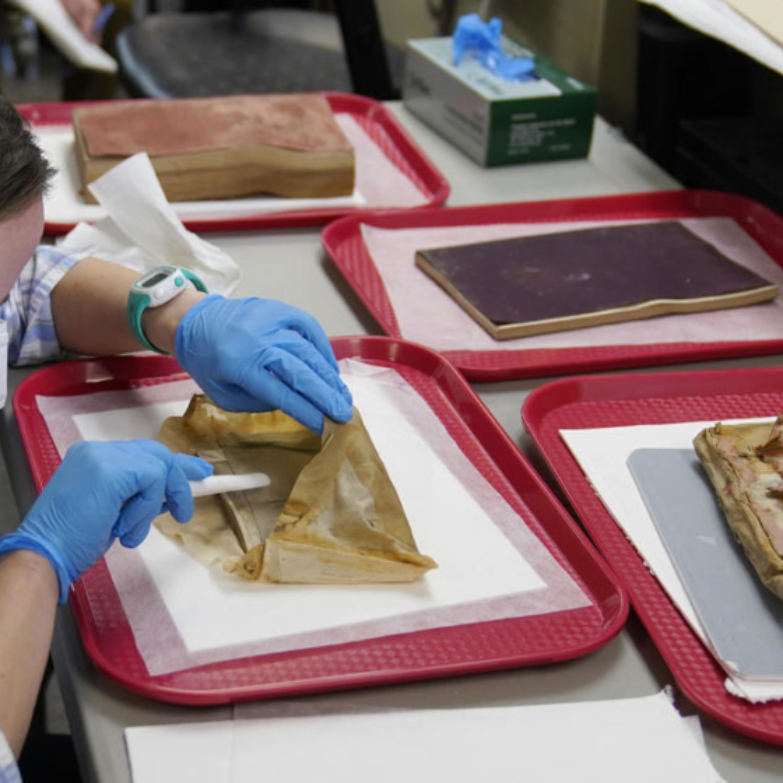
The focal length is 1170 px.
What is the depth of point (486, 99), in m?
1.772
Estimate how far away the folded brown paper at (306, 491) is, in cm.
101.2
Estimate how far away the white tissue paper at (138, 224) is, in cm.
146.7
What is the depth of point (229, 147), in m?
1.622
